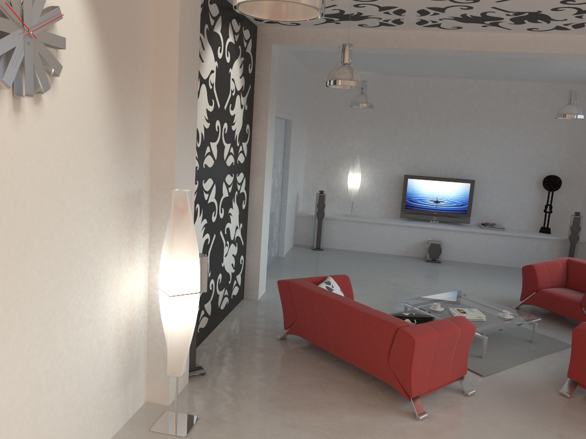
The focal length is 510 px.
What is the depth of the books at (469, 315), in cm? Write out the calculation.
Opposite edges: (450, 313), (484, 315)
Physical span ≈ 39.2 cm
Span in the image = √((484 − 450)² + (315 − 313)²) = 34 px
Depth = focal length × physical span / span in the image = 510 × 39.2 / 34 = 588.0 cm
